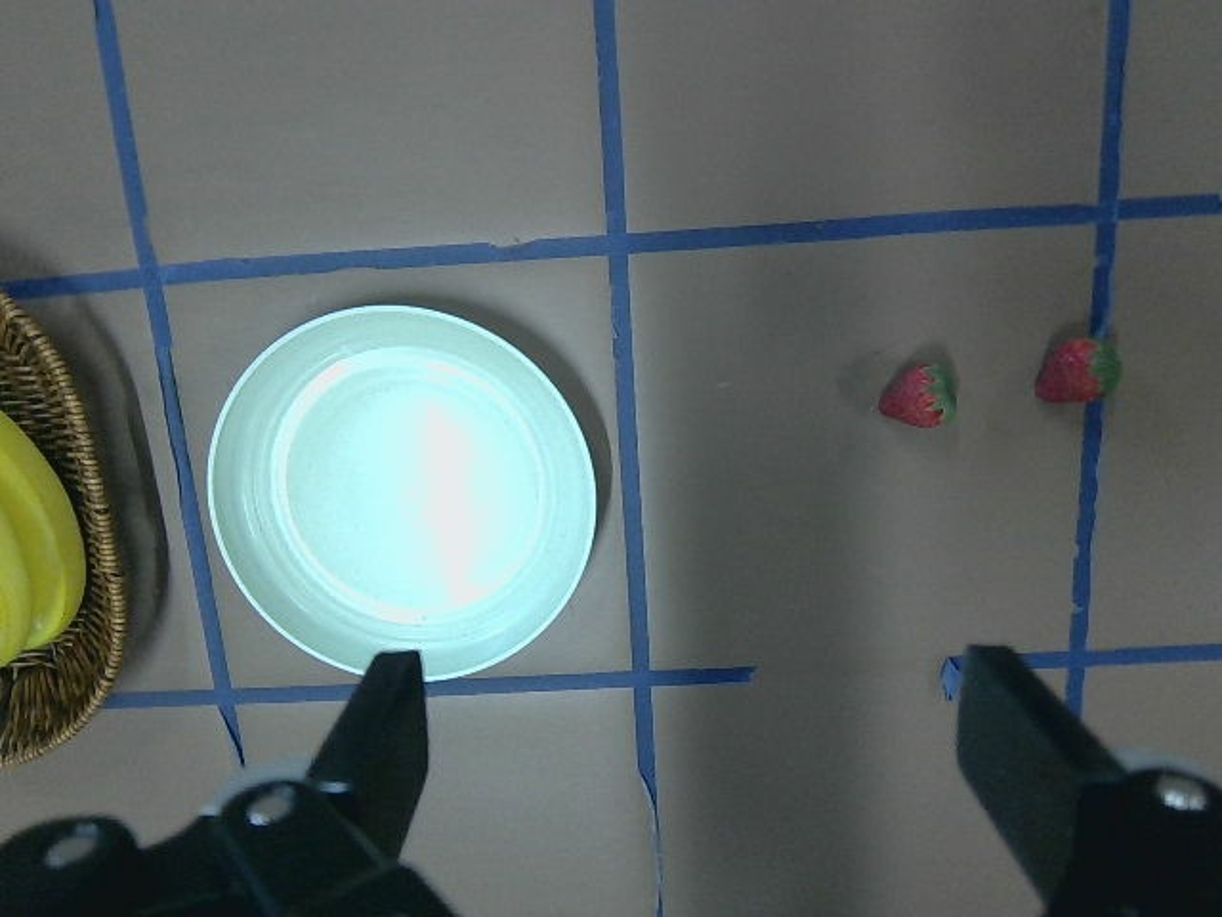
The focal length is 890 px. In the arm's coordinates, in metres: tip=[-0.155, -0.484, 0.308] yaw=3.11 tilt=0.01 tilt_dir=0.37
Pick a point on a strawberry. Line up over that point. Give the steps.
Strawberry: pixel (919, 400)
Going straight down, the gripper lands at: (668, 405)
Error right in the image ~ 0.120 m
Error up in the image ~ 0.006 m
Image right, in the arm's axes = (cos(yaw), sin(yaw)) = (cos(3.11), sin(3.11)) = (-1.000, 0.032)
Image up, in the arm's axes = (-sin(yaw), cos(yaw)) = (-0.032, -1.000)
Move = error right * image right + error up * image up = 0.120 * (-1.000, 0.032) + 0.006 * (-0.032, -1.000) = (-0.120, -0.002) m
Goal = tip + move = (-0.155, -0.484) + (-0.120, -0.002) = (-0.275, -0.486) m
Length of the move = sqrt((-0.120)**2 + (-0.002)**2) = 0.120 m
Lined up to begin with (within 0.02 m)? 0.120 >= 0.02, so no
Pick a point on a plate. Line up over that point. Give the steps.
Plate: pixel (401, 476)
Going straight down, the gripper lands at: (668, 405)
Error right in the image ~ -0.138 m
Error up in the image ~ -0.034 m
Image right, in the arm's axes = (cos(yaw), sin(yaw)) = (cos(3.11), sin(3.11)) = (-1.000, 0.032)
Image up, in the arm's axes = (-sin(yaw), cos(yaw)) = (-0.032, -1.000)
Move = error right * image right + error up * image up = -0.138 * (-1.000, 0.032) + (-0.034) * (-0.032, -1.000) = (0.139, 0.030) m
Goal = tip + move = (-0.155, -0.484) + (0.139, 0.030) = (-0.016, -0.454) m
Length of the move = sqrt(0.139**2 + 0.030**2) = 0.142 m
Lined up to begin with (within 0.02 m)? 0.142 >= 0.02, so no
